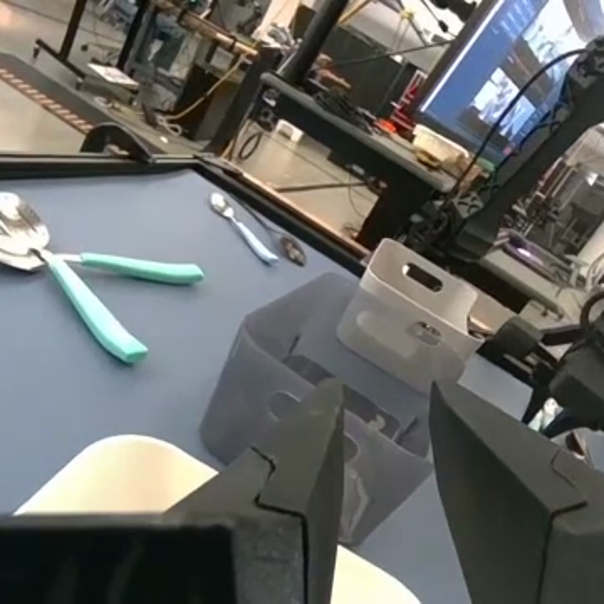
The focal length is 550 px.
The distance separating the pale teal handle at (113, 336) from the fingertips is 29.4 cm.
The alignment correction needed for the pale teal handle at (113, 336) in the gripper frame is 16.1 cm left and 8.4 cm down.
